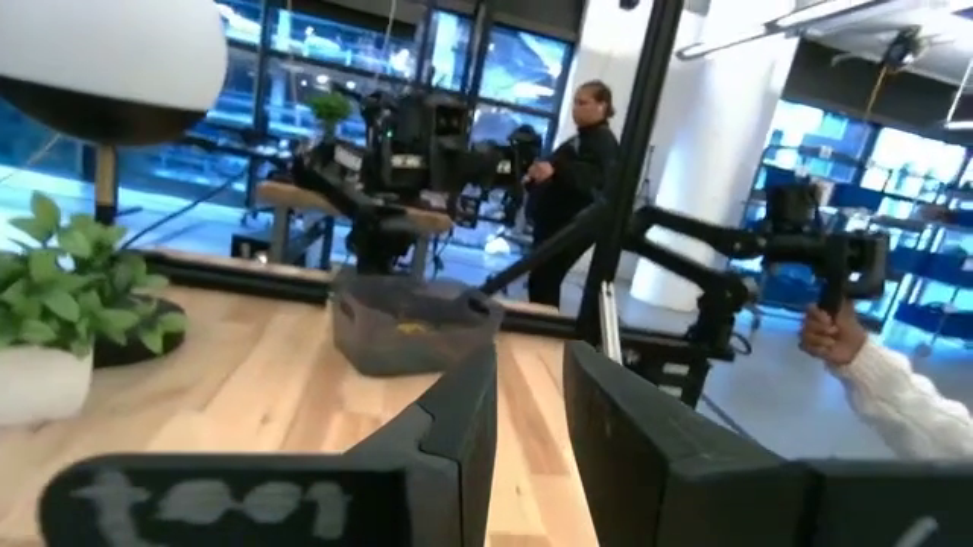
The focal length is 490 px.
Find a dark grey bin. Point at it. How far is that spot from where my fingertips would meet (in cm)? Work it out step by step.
Where the fingertips would meet: pixel (535, 364), depth: about 11.0 cm
Dark grey bin: pixel (411, 328), depth: about 56.3 cm
Ahead = object depth - fingertip depth = 56.3 - 11.0 = 45.3 cm
Right of the fingertips: about -10.0 cm
Down from the fingertips: about 3.8 cm
Total distance = sqrt(ahead^2 + right^2 + down^2) = sqrt(45.3^2 + (-10.0)^2 + 3.8^2) = 46.5 cm
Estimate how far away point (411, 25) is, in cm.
373.9
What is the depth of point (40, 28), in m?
0.37
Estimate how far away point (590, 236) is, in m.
0.81
